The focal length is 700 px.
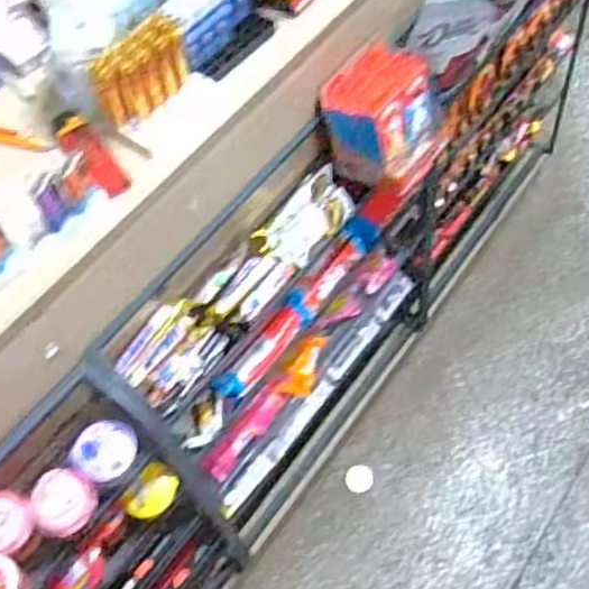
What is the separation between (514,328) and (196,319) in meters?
1.00

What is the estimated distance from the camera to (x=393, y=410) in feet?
4.96

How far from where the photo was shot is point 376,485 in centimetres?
144.0

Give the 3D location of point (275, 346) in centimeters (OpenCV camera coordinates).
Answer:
(-2.8, 7.4, 100.3)

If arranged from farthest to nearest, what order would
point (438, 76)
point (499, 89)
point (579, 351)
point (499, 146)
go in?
point (579, 351) > point (499, 146) > point (499, 89) > point (438, 76)

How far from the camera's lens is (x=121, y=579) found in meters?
0.92

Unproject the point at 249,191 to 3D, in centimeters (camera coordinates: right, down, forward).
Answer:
(-5.8, -13.0, 88.5)

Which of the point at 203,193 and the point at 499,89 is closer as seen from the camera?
the point at 203,193

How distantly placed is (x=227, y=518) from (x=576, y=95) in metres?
1.57

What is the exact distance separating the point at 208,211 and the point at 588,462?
1.04 metres

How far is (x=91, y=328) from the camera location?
753mm

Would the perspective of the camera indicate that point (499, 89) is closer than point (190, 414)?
No

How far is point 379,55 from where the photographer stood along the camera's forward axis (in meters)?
0.94

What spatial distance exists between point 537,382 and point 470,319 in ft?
0.66

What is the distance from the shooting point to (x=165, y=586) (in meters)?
1.04

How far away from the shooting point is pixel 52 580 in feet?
2.58

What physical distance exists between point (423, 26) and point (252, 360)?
1.703 ft

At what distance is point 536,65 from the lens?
1387 millimetres

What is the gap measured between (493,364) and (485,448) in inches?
8.08

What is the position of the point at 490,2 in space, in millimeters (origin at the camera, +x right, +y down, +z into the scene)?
(266, -396, 964)

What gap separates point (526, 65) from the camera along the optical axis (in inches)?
52.21

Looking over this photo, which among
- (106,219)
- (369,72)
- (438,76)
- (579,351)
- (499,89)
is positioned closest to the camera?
(106,219)

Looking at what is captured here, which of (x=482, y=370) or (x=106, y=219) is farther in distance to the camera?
(x=482, y=370)
